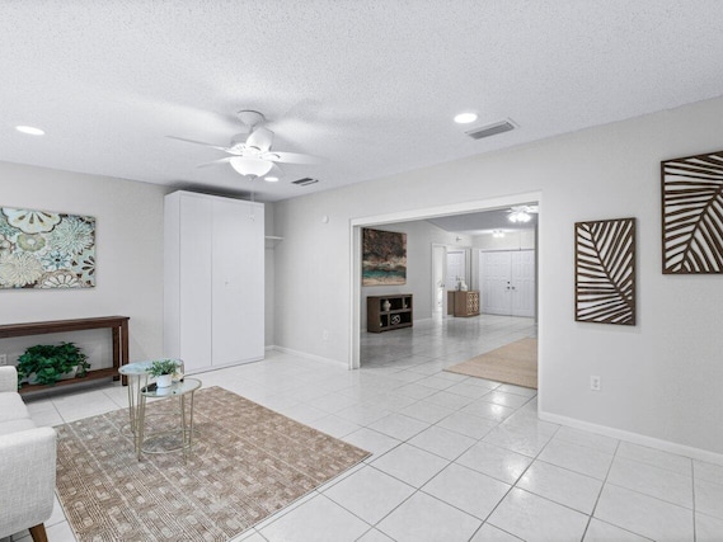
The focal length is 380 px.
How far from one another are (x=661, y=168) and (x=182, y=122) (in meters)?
3.62

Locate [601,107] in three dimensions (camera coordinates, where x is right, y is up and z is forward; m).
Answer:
(1.73, 1.18, 2.63)

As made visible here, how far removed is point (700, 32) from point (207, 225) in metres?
4.95

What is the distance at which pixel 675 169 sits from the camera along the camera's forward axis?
2.58 metres

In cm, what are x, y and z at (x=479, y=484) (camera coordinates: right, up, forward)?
(72, -130, 226)

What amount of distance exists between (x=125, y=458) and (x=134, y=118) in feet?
8.17

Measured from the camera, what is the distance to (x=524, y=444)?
278cm

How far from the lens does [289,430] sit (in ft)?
10.1

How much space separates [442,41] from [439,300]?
892 cm

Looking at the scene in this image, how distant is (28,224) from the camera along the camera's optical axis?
4.21m

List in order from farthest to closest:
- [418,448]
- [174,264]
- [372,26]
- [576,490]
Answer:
1. [174,264]
2. [418,448]
3. [576,490]
4. [372,26]

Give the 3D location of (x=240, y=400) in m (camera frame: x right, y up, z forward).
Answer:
(-1.21, -1.31, 3.85)

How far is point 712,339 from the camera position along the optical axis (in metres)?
2.45

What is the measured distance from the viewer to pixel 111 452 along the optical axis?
277cm

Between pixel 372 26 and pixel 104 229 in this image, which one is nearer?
pixel 372 26

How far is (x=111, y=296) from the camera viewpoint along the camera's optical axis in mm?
4752

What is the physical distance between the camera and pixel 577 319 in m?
3.05

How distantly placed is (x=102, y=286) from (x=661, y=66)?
569 centimetres

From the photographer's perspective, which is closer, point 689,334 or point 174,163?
point 689,334

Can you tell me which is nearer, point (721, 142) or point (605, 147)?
point (721, 142)

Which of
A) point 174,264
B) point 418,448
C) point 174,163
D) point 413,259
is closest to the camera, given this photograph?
point 418,448

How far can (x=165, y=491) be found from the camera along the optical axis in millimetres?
2263

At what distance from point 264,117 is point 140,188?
299cm
